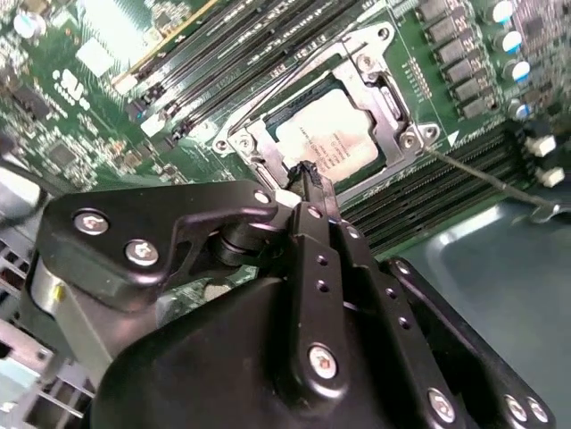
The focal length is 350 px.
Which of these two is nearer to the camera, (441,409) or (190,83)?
(441,409)

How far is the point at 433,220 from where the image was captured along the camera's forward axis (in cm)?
21.2

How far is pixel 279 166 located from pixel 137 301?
0.126m

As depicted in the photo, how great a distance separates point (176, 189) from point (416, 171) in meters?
0.143

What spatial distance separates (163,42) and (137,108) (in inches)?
1.25

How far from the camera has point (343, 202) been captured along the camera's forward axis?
8.00 inches

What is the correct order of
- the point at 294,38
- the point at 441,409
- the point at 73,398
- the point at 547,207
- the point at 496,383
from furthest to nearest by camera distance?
the point at 73,398 > the point at 547,207 > the point at 294,38 > the point at 496,383 > the point at 441,409

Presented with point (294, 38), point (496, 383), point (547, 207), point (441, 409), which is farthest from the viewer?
point (547, 207)

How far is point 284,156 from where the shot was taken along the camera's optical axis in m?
0.184

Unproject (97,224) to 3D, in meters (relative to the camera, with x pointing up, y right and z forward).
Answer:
(-0.003, -0.039, 0.074)

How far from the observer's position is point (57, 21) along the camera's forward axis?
15.6cm

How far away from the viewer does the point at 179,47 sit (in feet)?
0.518

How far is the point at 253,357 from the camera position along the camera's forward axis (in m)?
0.068

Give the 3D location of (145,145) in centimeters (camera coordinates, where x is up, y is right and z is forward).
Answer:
(3.5, -7.4, 18.7)

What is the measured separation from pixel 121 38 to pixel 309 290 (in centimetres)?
14.9

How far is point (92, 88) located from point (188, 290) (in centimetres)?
13.7

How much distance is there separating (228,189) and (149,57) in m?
0.091

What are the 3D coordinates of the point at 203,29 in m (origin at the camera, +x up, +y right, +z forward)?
(0.081, -0.036, 0.156)

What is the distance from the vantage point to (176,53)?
0.159m

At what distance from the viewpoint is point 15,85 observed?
0.559 feet

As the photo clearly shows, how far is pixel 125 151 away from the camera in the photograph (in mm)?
189

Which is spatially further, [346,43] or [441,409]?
[346,43]

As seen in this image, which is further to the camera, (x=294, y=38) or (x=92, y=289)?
(x=294, y=38)
